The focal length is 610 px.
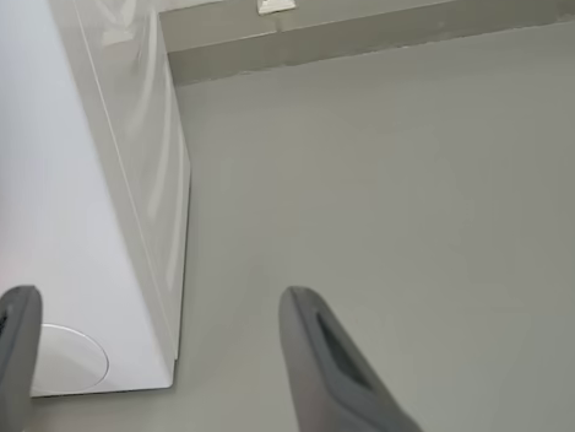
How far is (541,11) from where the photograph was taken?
4.230 feet

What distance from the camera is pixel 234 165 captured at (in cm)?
101.4

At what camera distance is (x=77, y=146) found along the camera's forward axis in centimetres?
43.4

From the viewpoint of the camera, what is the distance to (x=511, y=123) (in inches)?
40.53

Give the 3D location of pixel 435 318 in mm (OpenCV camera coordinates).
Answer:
(158, 114, 712)

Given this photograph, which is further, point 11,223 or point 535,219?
point 535,219

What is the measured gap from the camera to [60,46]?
39.0 cm

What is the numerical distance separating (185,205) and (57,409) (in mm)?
360

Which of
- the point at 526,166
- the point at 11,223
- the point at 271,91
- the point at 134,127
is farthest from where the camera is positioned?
the point at 271,91

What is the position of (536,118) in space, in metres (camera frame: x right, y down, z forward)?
(0.366, -0.146, 1.033)

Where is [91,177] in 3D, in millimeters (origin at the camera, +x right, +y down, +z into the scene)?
(-151, -31, 451)

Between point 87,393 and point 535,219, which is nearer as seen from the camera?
point 87,393

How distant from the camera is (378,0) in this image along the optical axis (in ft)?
4.34

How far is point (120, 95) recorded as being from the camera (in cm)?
54.0

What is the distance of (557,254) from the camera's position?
0.78m

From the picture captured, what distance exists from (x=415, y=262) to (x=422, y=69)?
1.791 ft

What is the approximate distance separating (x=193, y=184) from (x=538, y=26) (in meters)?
0.76

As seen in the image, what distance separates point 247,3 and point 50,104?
107.2cm

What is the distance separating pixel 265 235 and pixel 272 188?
0.375 ft

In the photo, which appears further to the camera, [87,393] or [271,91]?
[271,91]

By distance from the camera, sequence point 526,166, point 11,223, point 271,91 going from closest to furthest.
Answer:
point 11,223 < point 526,166 < point 271,91

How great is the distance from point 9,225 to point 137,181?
0.437 ft

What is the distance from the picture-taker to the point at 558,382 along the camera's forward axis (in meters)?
0.63
